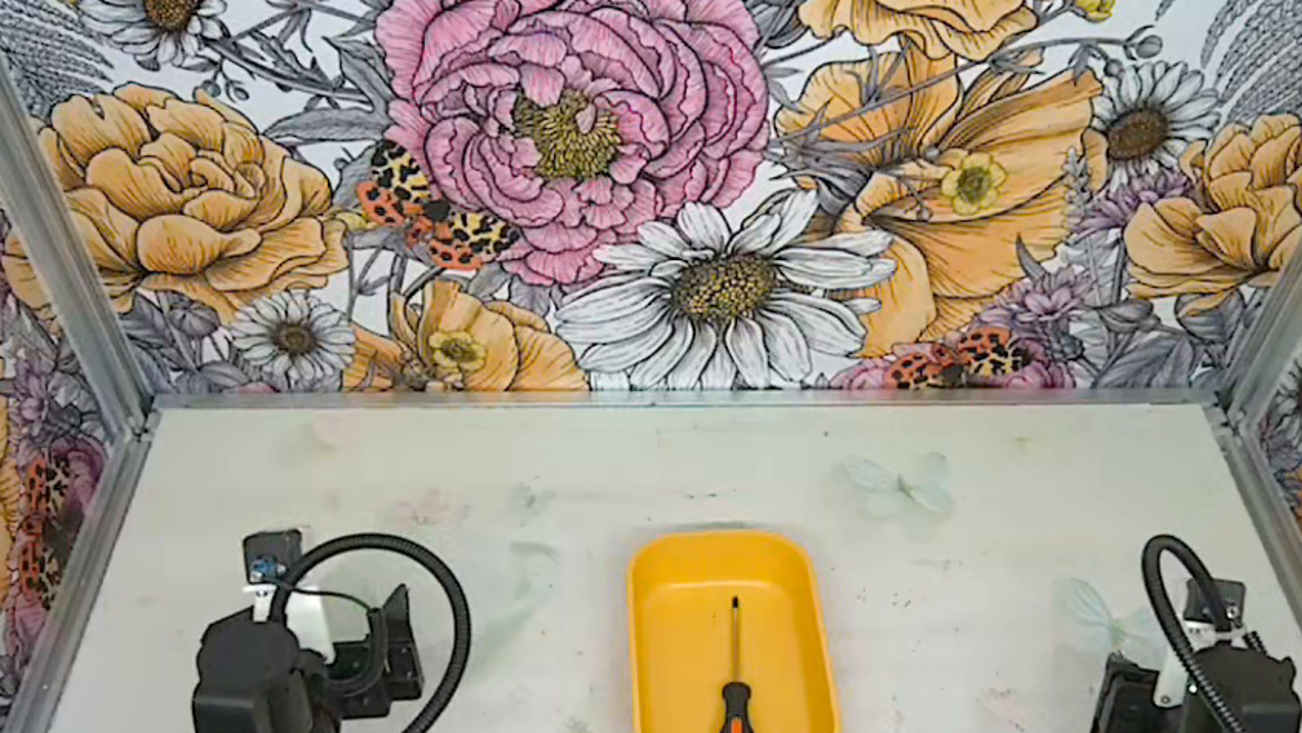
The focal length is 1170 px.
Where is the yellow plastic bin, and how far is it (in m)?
(685, 579), 1.091 m
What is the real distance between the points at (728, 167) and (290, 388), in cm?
54.1
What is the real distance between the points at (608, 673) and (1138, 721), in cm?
43.4
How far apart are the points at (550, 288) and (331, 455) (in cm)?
28.1
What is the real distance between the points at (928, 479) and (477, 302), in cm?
49.0
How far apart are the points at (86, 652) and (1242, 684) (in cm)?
92.8
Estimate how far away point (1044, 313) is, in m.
1.203
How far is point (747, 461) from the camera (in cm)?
119.9
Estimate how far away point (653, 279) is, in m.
1.162
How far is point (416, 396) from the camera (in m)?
1.287
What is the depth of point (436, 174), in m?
1.071
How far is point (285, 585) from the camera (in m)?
0.722
